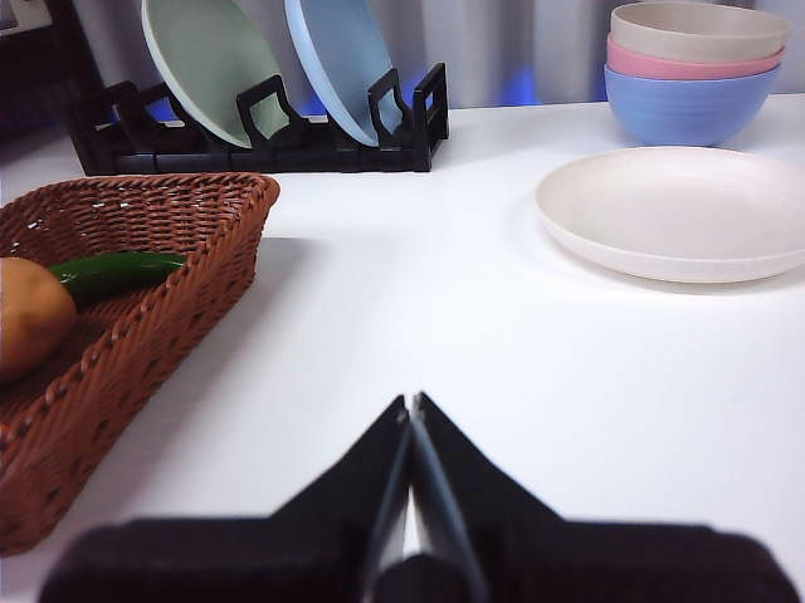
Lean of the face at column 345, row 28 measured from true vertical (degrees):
14
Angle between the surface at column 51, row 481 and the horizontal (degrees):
75
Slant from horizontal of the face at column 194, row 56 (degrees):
69
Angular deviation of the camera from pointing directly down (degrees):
57
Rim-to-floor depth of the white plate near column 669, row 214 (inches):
0.9
